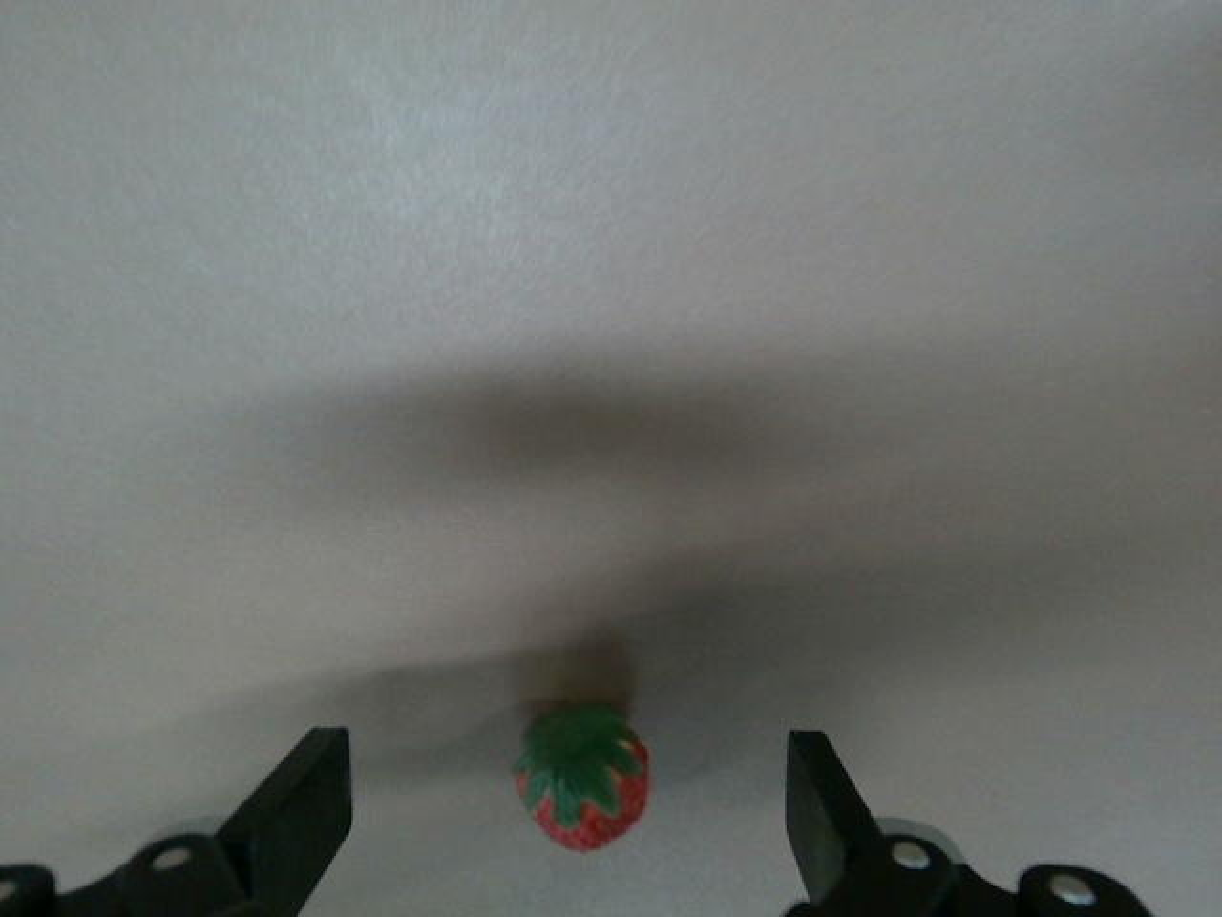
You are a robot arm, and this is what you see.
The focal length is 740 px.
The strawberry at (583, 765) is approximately 29mm in width.
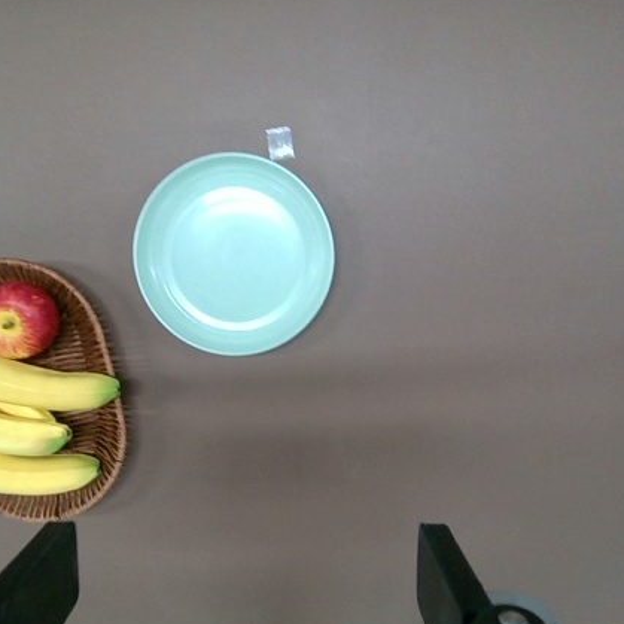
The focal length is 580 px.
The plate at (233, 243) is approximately 199mm in width.
